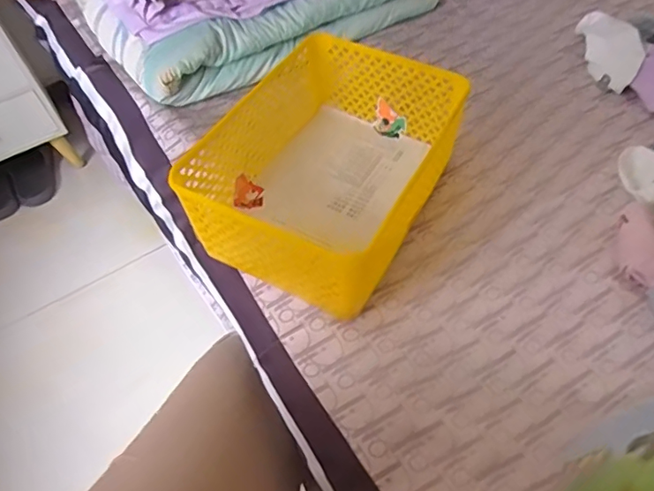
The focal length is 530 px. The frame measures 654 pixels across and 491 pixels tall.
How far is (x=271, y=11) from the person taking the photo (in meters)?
0.718

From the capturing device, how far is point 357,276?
465 millimetres

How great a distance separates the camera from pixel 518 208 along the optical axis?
22.89 inches

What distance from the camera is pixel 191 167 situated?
513mm

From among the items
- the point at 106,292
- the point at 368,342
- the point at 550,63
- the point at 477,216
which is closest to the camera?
the point at 368,342

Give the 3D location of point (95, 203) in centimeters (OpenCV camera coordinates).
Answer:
(-58.0, -10.7, 135.5)

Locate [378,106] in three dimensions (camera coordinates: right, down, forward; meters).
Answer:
(0.064, -0.173, 0.645)

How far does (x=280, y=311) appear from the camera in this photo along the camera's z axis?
54.4 cm

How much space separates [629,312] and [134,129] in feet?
2.064

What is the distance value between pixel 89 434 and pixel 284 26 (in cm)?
103.9

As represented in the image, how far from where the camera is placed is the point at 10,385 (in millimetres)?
1186

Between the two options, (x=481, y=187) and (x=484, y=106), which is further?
(x=484, y=106)

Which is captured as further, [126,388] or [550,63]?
[126,388]

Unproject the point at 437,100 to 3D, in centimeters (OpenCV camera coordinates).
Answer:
(12.7, -16.7, 59.1)

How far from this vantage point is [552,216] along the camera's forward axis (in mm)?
568

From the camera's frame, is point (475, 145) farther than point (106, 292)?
No

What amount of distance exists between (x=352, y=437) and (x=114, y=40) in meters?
0.627

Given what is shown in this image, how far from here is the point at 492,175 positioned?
24.12 inches

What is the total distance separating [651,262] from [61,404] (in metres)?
1.222

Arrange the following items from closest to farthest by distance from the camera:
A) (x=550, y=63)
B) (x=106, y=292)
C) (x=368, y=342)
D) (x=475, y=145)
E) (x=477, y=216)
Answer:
(x=368, y=342) → (x=477, y=216) → (x=475, y=145) → (x=550, y=63) → (x=106, y=292)

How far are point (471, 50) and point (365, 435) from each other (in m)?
0.558

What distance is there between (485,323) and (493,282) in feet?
0.153

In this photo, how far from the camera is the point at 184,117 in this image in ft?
2.339
